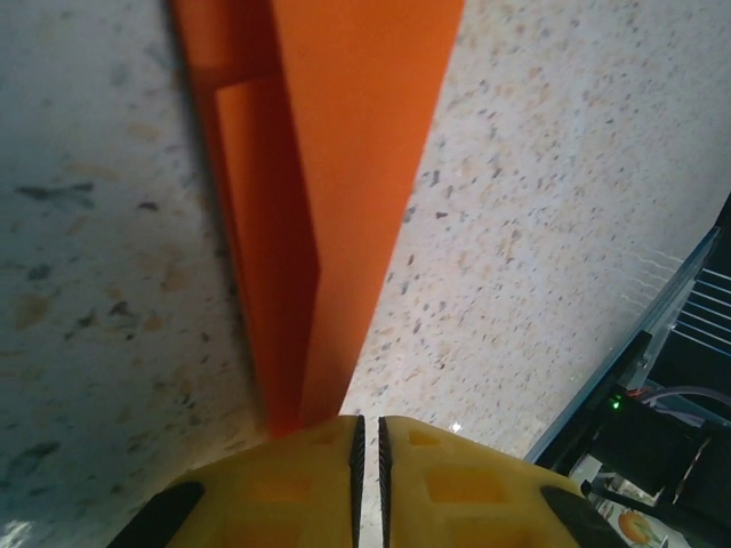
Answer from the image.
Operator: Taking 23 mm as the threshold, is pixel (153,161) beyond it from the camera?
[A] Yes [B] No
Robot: A
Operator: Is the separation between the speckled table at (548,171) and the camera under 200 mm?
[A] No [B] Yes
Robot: B
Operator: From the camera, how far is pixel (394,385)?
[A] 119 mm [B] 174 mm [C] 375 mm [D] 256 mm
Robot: A
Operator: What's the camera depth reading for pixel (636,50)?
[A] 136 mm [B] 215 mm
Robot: A
